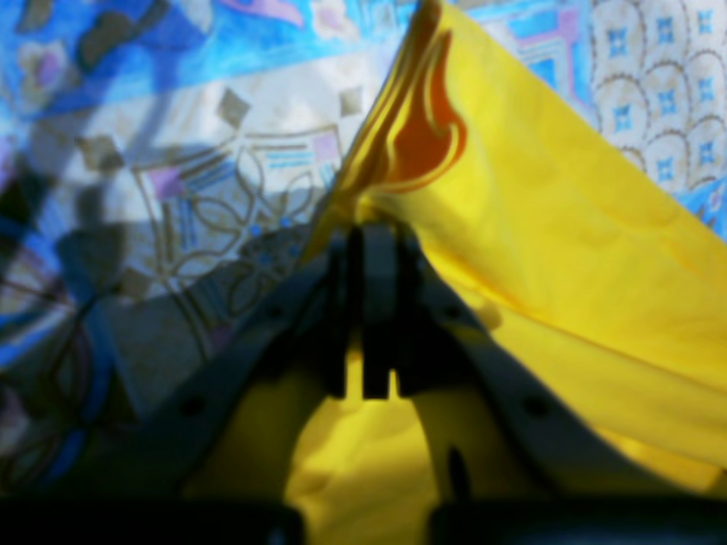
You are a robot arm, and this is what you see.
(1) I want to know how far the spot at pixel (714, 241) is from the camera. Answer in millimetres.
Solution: ~190 millimetres
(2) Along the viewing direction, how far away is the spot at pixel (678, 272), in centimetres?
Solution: ~18.4 centimetres
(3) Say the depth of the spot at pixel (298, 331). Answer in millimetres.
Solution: ~84 millimetres
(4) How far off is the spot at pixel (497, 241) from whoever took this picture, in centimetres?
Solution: ~14.2 centimetres
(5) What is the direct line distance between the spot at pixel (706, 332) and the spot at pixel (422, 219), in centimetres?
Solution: ~17.9 centimetres
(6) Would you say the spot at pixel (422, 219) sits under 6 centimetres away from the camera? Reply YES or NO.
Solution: NO
